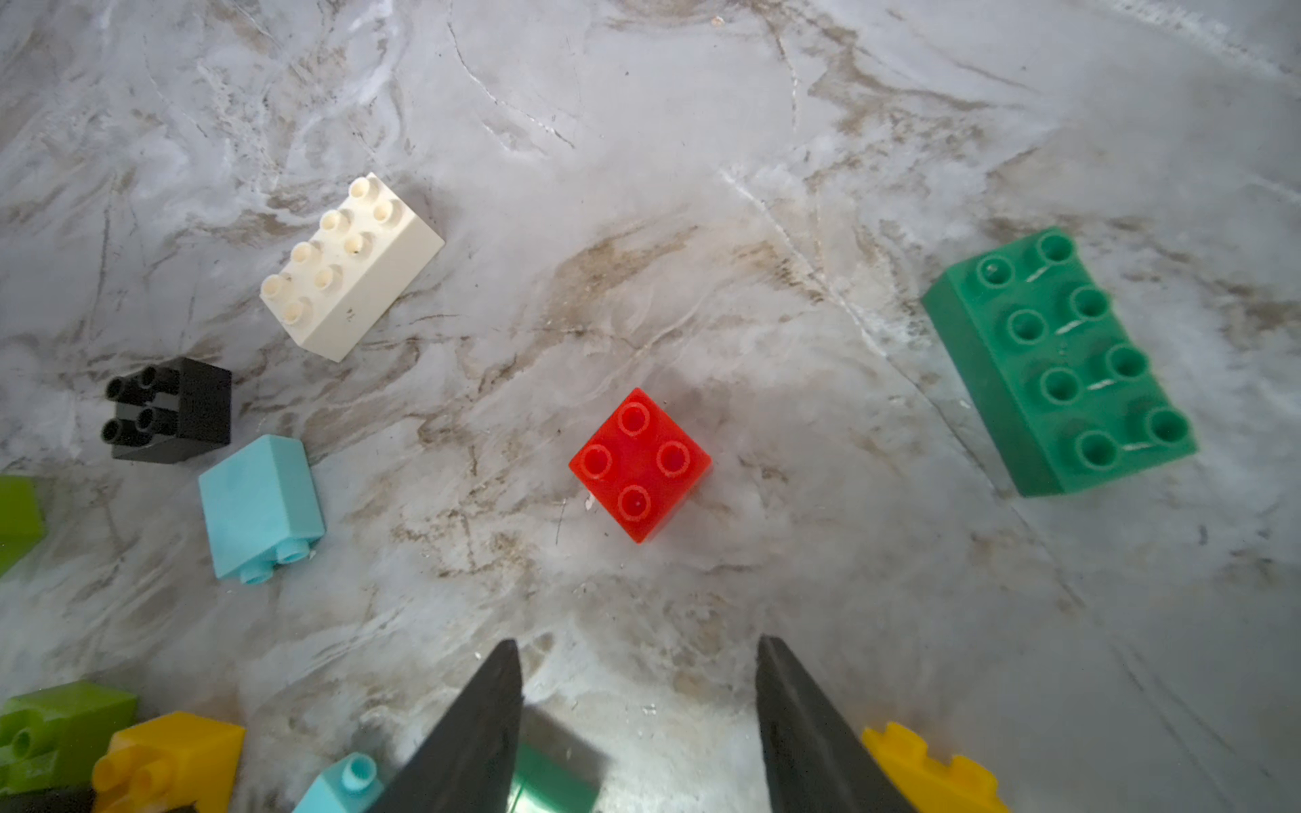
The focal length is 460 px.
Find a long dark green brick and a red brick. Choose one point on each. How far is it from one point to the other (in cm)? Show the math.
Long dark green brick: at (1058, 367), depth ≈ 11.5 cm
Red brick: at (638, 465), depth ≈ 13.5 cm
Offset in the image plane ≈ 11.0 cm
Depth offset = 13.5 − 11.5 = 2.0 cm
Total distance = √(offset in the image plane² + depth offset²) = √(11.0² + 2.0²) = 11.2 cm
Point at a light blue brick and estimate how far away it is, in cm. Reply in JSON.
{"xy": [259, 506], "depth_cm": 16.2}
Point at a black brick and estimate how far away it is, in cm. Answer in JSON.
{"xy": [167, 411], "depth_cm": 17.5}
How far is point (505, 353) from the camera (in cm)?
17.4
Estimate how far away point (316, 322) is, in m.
0.171
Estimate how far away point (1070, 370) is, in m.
0.114
